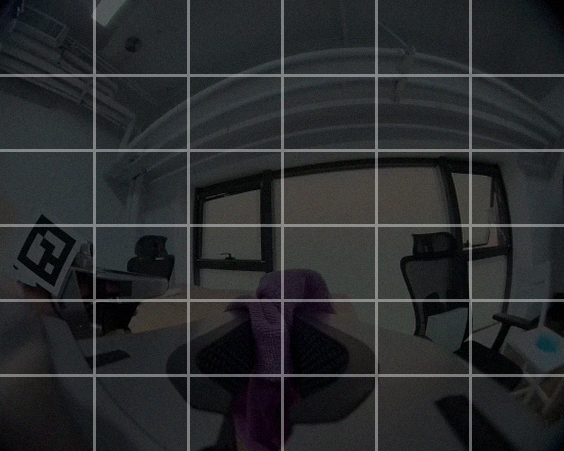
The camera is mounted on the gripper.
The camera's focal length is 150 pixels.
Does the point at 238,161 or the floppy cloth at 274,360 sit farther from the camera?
the point at 238,161
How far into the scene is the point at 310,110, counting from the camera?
95.4 centimetres
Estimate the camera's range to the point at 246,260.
139.6 centimetres
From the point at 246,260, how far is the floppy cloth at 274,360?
138.4 centimetres
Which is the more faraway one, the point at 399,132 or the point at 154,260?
the point at 154,260
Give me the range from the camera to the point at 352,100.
82.5 centimetres
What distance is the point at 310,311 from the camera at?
9.0 centimetres
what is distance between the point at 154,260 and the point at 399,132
211.3 centimetres
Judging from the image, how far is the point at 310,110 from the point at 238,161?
66.3 centimetres
